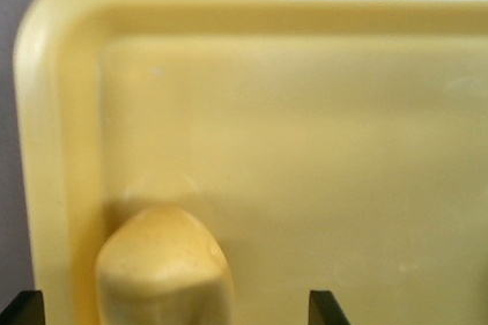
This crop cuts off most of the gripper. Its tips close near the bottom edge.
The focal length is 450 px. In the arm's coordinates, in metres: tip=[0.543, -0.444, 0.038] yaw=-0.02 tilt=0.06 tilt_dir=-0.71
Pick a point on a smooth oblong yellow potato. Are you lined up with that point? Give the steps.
Smooth oblong yellow potato: at (165, 312)
Spot straight below the gripper: (178, 312)
Offset right in the image: about -0.005 m
Offset up in the image: about 0.001 m
Image right, in the arm's axes = (cos(yaw), sin(yaw)) = (cos(-0.02), sin(-0.02)) = (1.000, -0.020)
Image up, in the arm's axes = (-sin(yaw), cos(yaw)) = (0.020, 1.000)
Move = offset right * image right + offset up * image up = -0.005 * (1.000, -0.020) + 0.001 * (0.020, 1.000) = (-0.005, 0.001) m
Target = tip + move = (0.543, -0.444) + (-0.005, 0.001) = (0.538, -0.443) m
Distance to move = sqrt((-0.005)^2 + 0.001^2) = 0.005 m
Lined up (within 0.02 m)? 0.005 < 0.02, so yes
